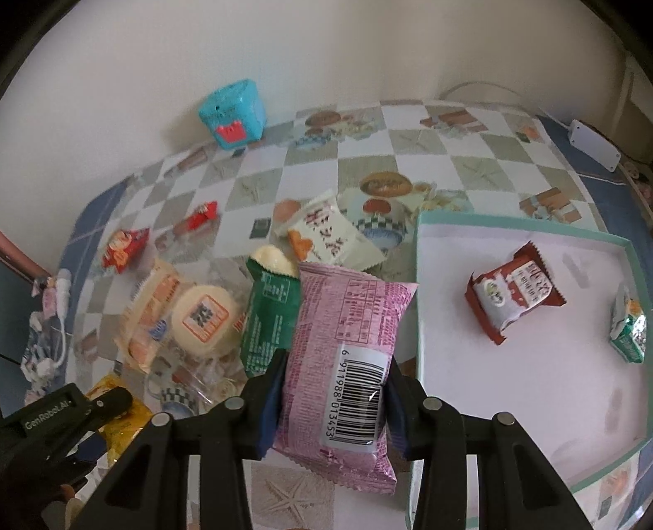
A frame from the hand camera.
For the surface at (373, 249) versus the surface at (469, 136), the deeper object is the surface at (469, 136).
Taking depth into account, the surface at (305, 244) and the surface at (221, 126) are 10.0 inches apart.
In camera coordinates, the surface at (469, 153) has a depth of 10.2 inches.
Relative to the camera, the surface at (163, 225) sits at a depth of 12.0 inches.
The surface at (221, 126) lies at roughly 12.3 inches from the camera.
